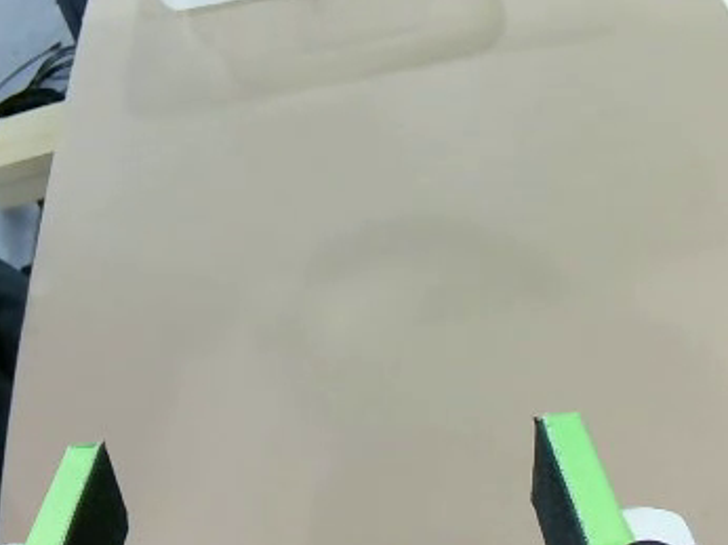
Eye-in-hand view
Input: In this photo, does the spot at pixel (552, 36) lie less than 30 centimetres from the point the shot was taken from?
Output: no
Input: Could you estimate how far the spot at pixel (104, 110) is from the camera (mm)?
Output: 642
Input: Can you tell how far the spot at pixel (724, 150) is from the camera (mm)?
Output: 511
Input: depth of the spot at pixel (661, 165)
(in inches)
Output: 20.3
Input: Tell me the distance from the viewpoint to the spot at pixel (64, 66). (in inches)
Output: 82.9
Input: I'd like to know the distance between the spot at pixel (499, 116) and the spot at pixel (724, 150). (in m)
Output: 0.171
